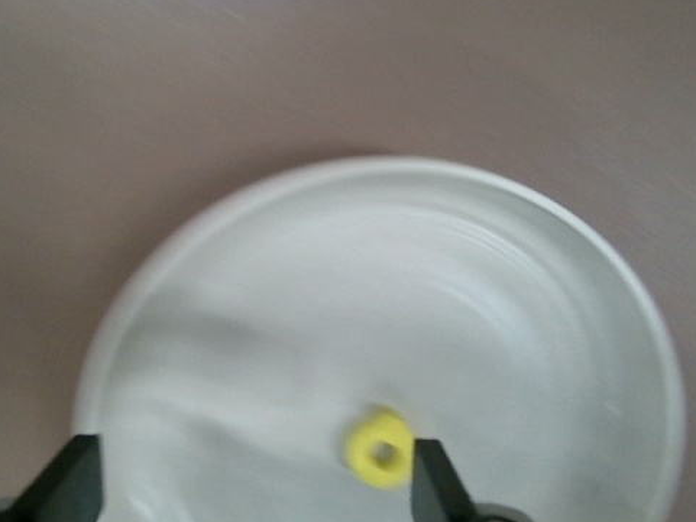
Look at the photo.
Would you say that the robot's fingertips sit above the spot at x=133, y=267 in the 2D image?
No.

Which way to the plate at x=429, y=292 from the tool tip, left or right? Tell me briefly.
The plate lies to the gripper's right.

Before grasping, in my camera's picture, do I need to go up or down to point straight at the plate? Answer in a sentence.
Seen from the hand camera, aiming at the plate calls for a shift up.

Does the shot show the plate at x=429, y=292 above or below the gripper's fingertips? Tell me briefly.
The plate at x=429, y=292 appears above the gripper's fingertips in the shot.

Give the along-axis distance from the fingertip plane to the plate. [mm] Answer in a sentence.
Projected onto the approach axis, the distance from the fingertips to the plate comes to 34 mm.

